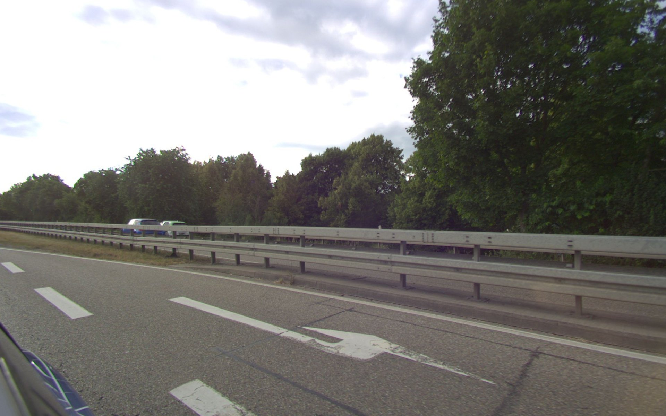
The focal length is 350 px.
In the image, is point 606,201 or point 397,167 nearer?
point 606,201

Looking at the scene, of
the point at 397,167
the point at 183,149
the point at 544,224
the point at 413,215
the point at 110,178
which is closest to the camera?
the point at 544,224

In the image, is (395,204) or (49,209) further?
(49,209)

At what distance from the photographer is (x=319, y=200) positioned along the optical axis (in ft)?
145

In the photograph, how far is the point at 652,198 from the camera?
39.7 feet

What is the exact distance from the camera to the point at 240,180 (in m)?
47.4

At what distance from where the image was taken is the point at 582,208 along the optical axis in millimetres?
13668

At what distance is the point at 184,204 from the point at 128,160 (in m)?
8.35

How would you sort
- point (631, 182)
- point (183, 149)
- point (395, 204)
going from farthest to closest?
point (183, 149)
point (395, 204)
point (631, 182)

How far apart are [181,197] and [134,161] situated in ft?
23.2

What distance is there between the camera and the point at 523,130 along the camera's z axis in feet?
43.4

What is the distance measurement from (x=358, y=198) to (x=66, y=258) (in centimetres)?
2654

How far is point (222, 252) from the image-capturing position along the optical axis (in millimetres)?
9620

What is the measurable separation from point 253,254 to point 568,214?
12385mm

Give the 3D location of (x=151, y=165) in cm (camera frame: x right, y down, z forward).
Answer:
(-1930, -444, 3794)

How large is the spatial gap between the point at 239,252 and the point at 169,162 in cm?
3350

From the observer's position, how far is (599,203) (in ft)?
43.4

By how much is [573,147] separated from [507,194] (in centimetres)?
412

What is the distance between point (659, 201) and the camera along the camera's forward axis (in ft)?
38.9

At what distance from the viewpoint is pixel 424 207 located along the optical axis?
28.4 metres

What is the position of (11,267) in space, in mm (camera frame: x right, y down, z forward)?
(-9669, 1794, 10590)

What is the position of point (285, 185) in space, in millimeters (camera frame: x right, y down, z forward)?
(-5145, -2584, 42510)

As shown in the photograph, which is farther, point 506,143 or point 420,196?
point 420,196
